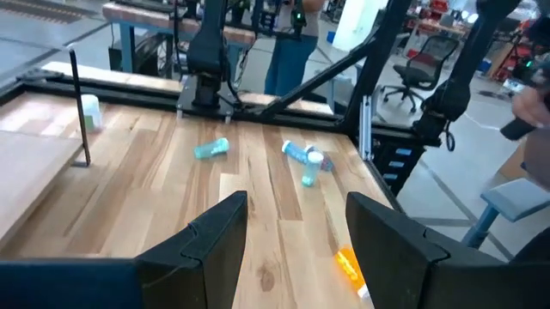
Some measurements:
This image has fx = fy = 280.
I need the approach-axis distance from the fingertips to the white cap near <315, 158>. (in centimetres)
Approx. 35.4 centimetres.
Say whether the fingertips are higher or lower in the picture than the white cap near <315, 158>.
In the picture, the fingertips appear lower than the white cap near <315, 158>.
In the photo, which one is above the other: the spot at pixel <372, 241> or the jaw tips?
The jaw tips appear above the spot at pixel <372, 241> in the photo.
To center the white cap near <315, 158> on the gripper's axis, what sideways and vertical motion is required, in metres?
You'd move 0.056 metres right and 0.111 metres down.
